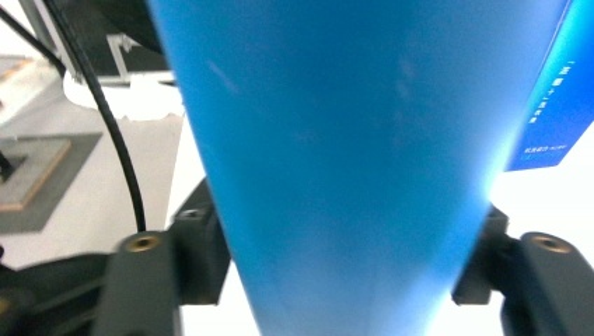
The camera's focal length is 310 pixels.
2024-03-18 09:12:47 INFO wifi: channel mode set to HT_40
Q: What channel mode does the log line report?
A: The log line reports the channel mode as HT_40.
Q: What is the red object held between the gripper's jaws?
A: The object between the jaws is blue, not red, and it is too blurry to say exactly what it is.
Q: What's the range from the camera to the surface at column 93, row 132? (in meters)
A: 1.60
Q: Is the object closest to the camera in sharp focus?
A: No, the closest object is blurry.
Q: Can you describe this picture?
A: A large, blurry blue object sits between two dark gripper jaws over a bright white surface, with another blue item with white print at the right and a grey floor and black cable at the left.
